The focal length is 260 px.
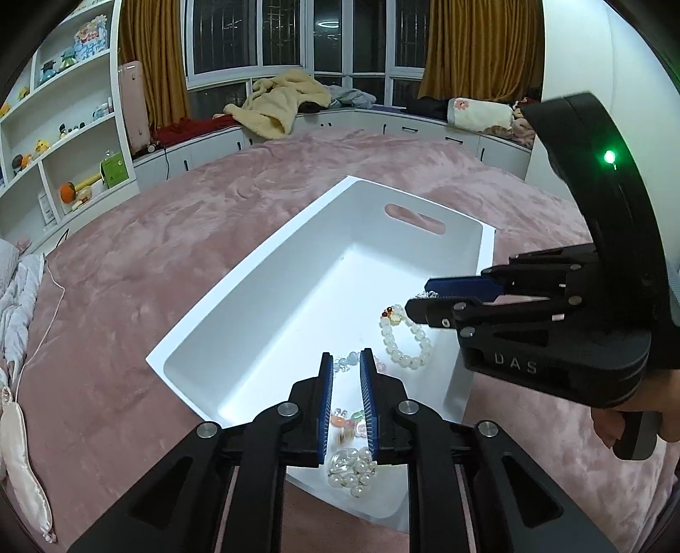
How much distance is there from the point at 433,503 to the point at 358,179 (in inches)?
12.43

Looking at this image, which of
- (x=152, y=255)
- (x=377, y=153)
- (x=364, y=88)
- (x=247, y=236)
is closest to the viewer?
(x=247, y=236)

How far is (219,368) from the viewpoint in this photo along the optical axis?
19.0 centimetres

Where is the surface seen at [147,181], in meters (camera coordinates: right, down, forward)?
(-1.011, -0.579, 0.977)

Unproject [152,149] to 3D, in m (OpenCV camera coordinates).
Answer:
(-1.083, -0.819, 1.015)

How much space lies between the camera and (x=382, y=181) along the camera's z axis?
18.45 inches

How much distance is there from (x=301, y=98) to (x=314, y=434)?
2.070 m

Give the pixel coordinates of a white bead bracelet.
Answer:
(406, 340)

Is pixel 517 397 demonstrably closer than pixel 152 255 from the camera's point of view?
Yes

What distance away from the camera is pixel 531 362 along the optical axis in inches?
2.81

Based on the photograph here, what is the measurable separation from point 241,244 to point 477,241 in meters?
0.295

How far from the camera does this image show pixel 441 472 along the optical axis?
0.162ft

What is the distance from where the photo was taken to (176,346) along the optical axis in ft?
0.465

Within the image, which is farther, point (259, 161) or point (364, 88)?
point (364, 88)

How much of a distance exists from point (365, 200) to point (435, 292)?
0.179m

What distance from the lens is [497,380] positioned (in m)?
0.231

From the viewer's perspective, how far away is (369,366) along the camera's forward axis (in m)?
0.107

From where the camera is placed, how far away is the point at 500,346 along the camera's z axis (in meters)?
0.083
